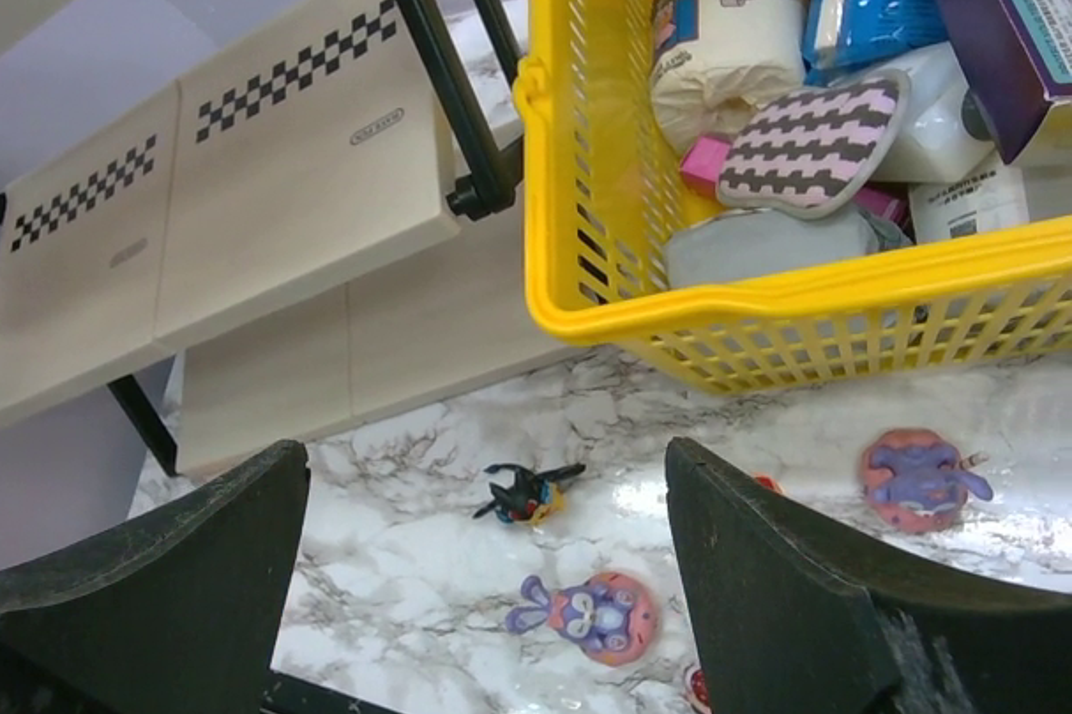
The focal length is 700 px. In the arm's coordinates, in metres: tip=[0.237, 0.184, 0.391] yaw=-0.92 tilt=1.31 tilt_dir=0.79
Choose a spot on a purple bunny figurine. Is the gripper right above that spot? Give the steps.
Purple bunny figurine: at (606, 614)
Where the gripper would land: (764, 591)
Gap right in the picture ≈ -0.102 m
Gap up in the picture ≈ -0.012 m
Picture right, in the arm's axes = (cos(yaw), sin(yaw)) = (cos(-0.92), sin(-0.92)) = (0.606, -0.796)
Picture up, in the arm's axes = (-sin(yaw), cos(yaw)) = (0.796, 0.606)
Move = gap right × picture right + gap up × picture up = -0.102 × (0.606, -0.796) + (-0.012) × (0.796, 0.606) = (-0.071, 0.074) m
Goal = tip + move = (0.237, 0.184) + (-0.071, 0.074) = (0.166, 0.258) m
Length of the move = √((-0.071)² + 0.074²) = 0.103 m
Lined up (within 0.02 m)? 0.103 ≥ 0.02, so no
